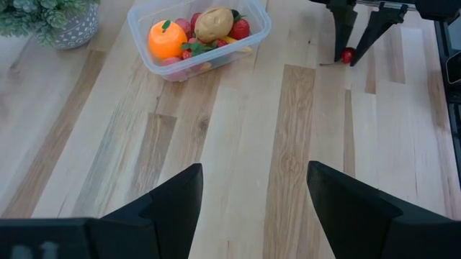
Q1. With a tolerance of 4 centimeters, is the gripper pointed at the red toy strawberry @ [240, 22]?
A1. No

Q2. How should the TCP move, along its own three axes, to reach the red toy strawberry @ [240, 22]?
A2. Right 0.1 centimeters / up 8.9 centimeters / forward 27.3 centimeters

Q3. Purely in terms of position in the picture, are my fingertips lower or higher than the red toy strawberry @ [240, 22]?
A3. Lower

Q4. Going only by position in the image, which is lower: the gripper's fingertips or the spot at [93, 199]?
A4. The spot at [93, 199]

